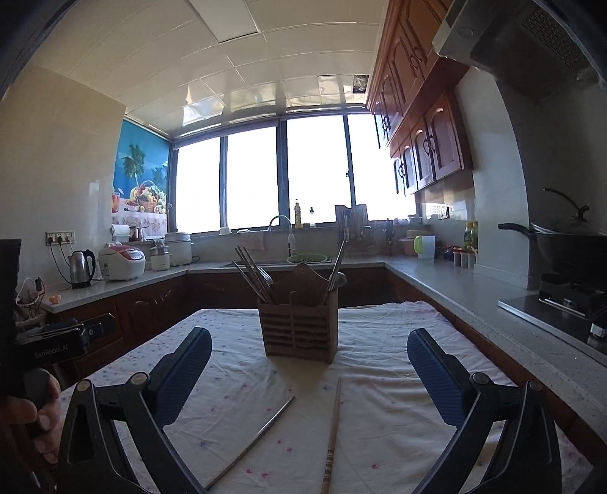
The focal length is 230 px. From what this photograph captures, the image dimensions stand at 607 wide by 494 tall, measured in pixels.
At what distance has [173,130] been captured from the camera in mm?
2069

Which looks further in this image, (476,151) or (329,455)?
(476,151)

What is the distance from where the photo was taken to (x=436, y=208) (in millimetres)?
1700

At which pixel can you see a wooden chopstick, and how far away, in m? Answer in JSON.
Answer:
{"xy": [332, 429], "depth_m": 0.237}

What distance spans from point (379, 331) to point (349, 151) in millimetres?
2005

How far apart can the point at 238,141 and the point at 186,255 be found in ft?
4.37

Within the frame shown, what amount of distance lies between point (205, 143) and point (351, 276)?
2182 mm

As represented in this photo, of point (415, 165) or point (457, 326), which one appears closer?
point (457, 326)

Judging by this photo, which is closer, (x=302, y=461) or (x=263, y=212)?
(x=302, y=461)

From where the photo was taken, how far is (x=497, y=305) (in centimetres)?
43.7

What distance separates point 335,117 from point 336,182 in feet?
2.42

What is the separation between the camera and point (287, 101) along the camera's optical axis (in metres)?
1.88

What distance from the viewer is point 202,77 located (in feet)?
4.07

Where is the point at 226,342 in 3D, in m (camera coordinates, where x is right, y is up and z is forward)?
(-0.197, -0.196, 0.514)

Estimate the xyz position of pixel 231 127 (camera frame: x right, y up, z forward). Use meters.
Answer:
(-0.835, 1.462, 2.164)

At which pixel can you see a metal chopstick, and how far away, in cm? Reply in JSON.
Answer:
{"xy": [253, 441], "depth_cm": 21.5}

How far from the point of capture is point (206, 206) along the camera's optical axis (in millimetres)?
2307

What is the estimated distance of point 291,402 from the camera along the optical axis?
0.30 m

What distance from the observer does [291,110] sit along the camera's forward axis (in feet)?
6.75

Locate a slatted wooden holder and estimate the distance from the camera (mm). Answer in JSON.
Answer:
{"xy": [299, 329], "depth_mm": 427}
